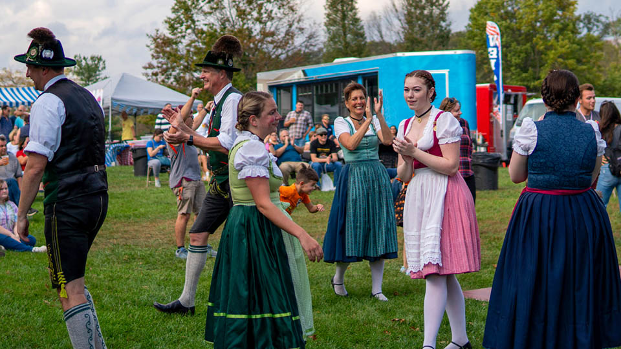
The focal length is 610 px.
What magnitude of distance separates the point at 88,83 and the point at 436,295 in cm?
7608

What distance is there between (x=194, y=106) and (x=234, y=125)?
21.7m

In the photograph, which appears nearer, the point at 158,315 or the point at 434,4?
the point at 158,315

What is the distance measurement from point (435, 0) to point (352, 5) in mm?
7712

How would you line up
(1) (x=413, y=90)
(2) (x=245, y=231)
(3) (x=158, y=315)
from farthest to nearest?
(3) (x=158, y=315) → (1) (x=413, y=90) → (2) (x=245, y=231)

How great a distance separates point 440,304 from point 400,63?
13172 millimetres

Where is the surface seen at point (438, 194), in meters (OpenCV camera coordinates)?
(0.87, 0.14, 4.13)

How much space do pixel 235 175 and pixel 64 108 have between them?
1089 millimetres

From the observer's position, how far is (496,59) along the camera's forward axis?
2258 cm

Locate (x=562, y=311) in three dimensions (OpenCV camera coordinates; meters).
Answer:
(1.45, 0.79, 3.50)

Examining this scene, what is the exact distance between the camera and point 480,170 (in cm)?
1476

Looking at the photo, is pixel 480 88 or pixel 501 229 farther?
pixel 480 88

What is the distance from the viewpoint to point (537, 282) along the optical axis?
3.55 metres

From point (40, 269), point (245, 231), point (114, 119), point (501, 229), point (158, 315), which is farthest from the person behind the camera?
point (114, 119)

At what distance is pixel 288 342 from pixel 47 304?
3.18 metres

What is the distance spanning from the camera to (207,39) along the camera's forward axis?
32.1m

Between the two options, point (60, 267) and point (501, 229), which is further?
point (501, 229)

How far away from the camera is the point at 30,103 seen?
80.1ft

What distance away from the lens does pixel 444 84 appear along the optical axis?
16.6m

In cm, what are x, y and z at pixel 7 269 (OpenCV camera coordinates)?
(-346, 109, 695)

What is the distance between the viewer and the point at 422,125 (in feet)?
14.2

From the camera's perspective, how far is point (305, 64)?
131ft

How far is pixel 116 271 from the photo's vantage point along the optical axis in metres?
7.06
